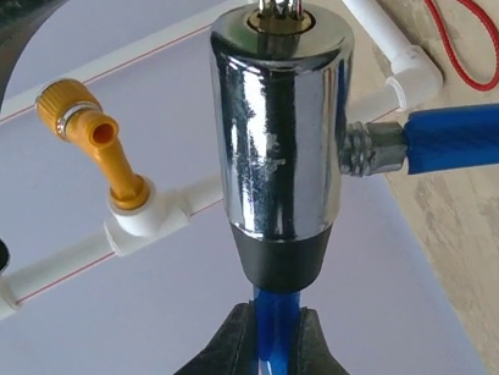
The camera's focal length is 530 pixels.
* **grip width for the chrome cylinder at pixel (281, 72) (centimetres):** 2.3
